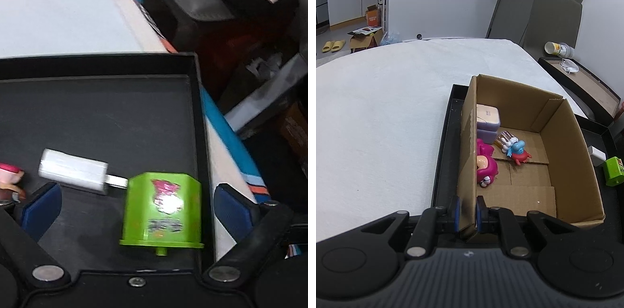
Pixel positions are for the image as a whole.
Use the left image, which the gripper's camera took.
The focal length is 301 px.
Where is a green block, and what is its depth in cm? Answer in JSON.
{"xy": [161, 214], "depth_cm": 18.1}
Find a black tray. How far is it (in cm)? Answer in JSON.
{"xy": [89, 107], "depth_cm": 26.0}
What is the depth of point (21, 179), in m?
0.234
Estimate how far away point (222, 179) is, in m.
0.233
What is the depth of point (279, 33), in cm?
60.3
